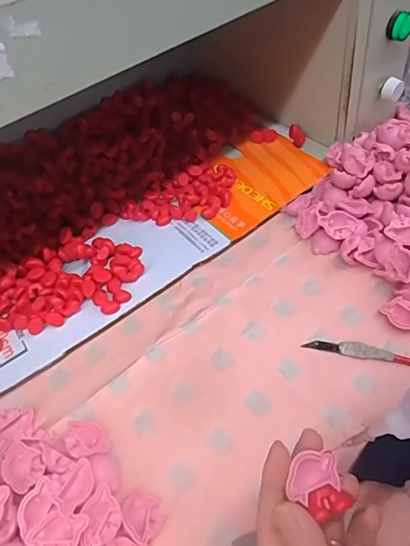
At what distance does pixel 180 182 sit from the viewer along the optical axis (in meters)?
0.507

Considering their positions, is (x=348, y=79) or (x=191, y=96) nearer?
(x=348, y=79)

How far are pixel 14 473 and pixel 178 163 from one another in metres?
0.346

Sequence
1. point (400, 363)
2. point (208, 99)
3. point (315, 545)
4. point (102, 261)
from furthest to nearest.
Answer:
1. point (208, 99)
2. point (102, 261)
3. point (400, 363)
4. point (315, 545)

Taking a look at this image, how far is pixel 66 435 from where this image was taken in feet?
1.153

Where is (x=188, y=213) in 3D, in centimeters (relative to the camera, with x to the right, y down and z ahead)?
(-1.8, -6.5, 47.4)

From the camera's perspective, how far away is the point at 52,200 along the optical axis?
19.35 inches

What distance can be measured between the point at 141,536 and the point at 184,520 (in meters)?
0.031

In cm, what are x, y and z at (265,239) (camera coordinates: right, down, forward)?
(6.4, -3.6, 46.6)

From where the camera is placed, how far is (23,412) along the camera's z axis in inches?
14.42

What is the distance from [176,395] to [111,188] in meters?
0.242

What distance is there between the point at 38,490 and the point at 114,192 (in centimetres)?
29.8

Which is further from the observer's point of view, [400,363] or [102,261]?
[102,261]

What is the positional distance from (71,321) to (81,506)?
158 mm

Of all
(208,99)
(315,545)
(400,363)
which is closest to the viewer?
(315,545)

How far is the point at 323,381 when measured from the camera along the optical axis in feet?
1.220

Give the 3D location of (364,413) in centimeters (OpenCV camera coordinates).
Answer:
(12.2, 10.7, 35.2)

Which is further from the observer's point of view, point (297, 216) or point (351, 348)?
point (297, 216)

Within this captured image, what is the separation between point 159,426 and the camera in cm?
36.2

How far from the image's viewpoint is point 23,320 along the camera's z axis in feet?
1.326

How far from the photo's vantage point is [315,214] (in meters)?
0.459

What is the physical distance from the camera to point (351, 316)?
403 mm

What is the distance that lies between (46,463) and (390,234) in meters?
0.339
